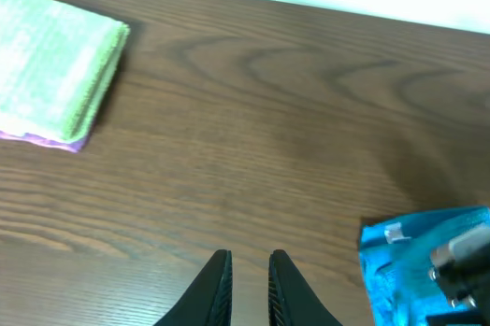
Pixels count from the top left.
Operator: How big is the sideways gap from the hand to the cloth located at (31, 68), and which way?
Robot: Left: 0.217 m
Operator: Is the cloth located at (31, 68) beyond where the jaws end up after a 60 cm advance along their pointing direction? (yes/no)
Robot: No
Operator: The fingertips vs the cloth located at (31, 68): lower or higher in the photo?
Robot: Lower
